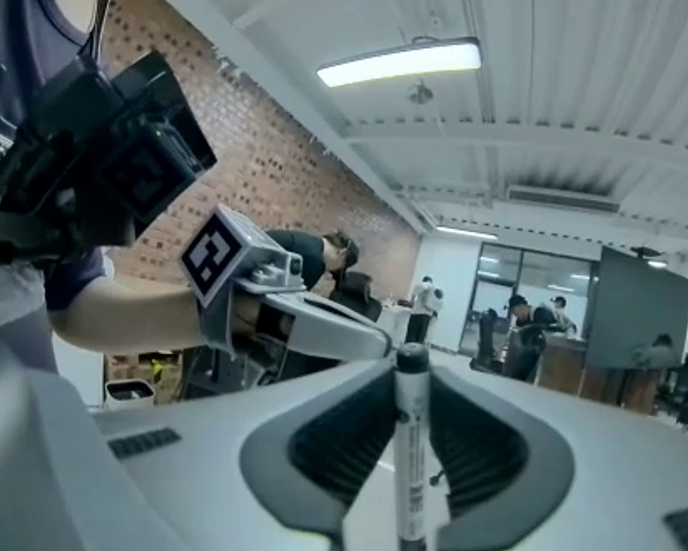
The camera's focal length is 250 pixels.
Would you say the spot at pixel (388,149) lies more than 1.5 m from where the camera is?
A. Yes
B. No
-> A
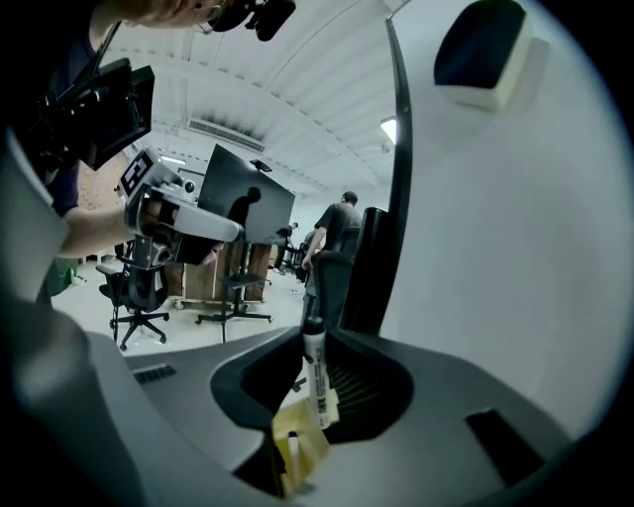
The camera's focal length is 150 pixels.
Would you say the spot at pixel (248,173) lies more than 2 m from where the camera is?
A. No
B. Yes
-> A
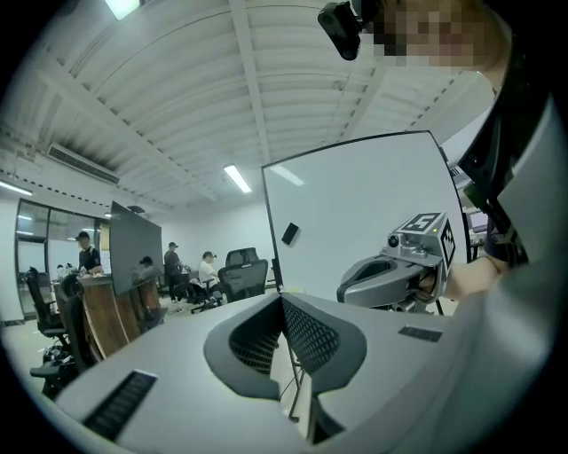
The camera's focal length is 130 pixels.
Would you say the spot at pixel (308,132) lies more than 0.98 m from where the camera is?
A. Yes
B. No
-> A
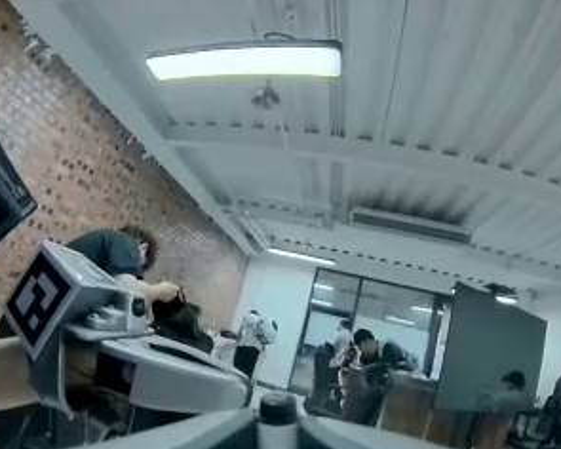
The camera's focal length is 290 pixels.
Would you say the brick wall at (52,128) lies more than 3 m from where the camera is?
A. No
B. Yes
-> A
